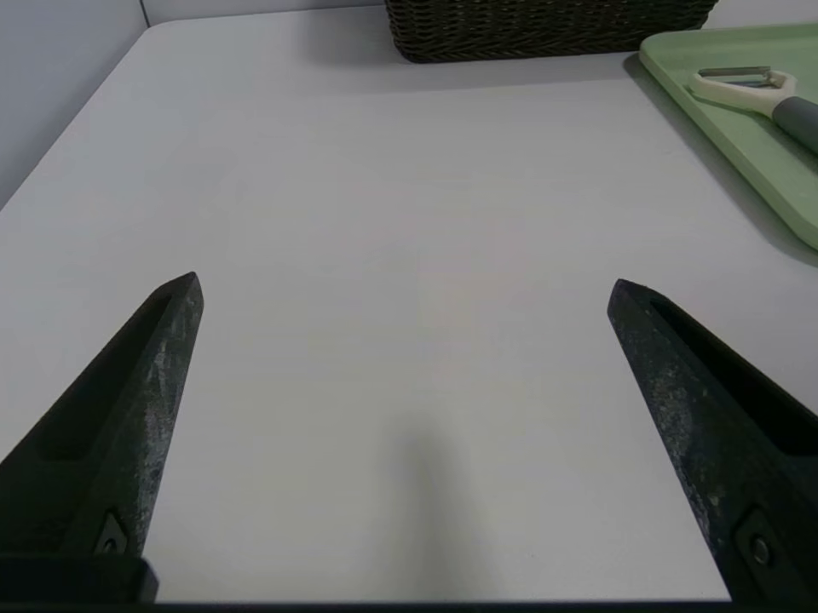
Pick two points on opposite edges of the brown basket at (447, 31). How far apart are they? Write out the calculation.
Physical size: about 20.8 cm
Edge pixels: (392, 31), (665, 31)
Size in pixels = 665 - 392 = 273 px
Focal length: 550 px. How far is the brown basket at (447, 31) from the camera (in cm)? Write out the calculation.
Depth = focal length * physical size / size in pixels = 550 * 20.8 / 273 = 41.9 cm
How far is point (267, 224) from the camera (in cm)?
29.6
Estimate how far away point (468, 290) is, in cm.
24.8
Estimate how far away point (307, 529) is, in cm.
17.7
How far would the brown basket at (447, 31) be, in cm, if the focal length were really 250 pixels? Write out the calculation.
Depth = focal length * physical size / size in pixels = 250 * 20.8 / 273 = 19.0 cm
